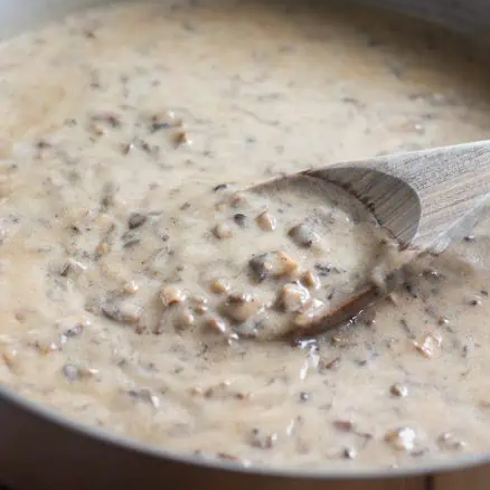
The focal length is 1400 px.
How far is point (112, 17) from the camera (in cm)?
61.1
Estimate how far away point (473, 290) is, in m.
0.492
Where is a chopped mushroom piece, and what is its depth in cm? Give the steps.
Location: (241, 307)
Endpoints: (224, 310), (260, 305)
Apparent size = √((260 - 224)² + (310 - 305)²) = 36 px
Real size ≈ 1.2 cm
Distance from the camera = focal length × real size / apparent size = 1400 × 1.2 / 36 = 46.7 cm
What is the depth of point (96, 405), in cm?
43.8
